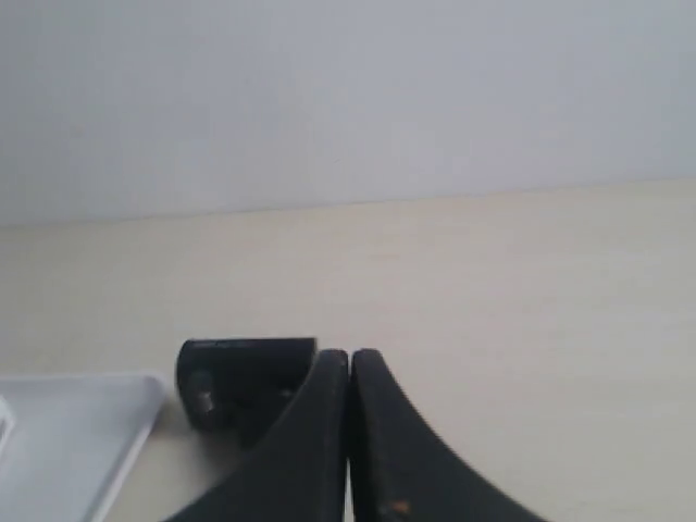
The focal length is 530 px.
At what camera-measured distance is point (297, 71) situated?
60.4cm

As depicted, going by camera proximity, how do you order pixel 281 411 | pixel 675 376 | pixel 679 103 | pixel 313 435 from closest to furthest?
pixel 313 435 → pixel 281 411 → pixel 675 376 → pixel 679 103

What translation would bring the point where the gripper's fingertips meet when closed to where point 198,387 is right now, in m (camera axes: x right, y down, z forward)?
(-0.100, 0.064, 0.237)

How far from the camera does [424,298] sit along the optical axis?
498 millimetres

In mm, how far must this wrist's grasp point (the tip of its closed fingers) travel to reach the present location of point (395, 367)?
313

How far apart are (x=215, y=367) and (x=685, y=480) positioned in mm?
294

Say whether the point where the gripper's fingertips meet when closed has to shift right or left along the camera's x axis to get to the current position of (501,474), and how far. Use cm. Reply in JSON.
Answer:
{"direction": "right", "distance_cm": 9.4}

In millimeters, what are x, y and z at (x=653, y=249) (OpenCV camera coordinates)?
(298, 10, 527)

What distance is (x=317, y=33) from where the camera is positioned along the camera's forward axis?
1.907 ft

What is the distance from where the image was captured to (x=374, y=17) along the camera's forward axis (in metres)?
0.568

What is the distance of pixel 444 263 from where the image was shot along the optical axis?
54.5cm

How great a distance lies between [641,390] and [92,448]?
1.279 feet

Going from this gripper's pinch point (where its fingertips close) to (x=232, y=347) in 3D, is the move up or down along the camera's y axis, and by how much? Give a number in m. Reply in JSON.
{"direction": "down", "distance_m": 0.039}

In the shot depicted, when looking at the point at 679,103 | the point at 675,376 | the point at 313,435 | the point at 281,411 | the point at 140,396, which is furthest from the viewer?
the point at 679,103

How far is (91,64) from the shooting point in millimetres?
622

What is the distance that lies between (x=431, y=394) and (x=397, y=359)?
4.5 centimetres

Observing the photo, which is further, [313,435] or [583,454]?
[583,454]

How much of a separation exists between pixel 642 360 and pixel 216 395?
12.16 inches

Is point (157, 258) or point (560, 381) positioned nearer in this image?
point (560, 381)

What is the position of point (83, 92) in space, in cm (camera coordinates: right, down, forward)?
(-31.2, -17.4, 64.0)

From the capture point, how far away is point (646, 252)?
0.523m

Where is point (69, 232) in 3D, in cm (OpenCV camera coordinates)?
(-36.7, -1.0, 71.4)

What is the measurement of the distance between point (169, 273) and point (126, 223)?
17.1 cm

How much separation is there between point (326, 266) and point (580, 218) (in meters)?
0.285

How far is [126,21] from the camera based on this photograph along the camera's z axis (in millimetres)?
593

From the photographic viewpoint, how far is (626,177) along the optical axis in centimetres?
64.1

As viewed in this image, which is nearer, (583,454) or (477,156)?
(583,454)
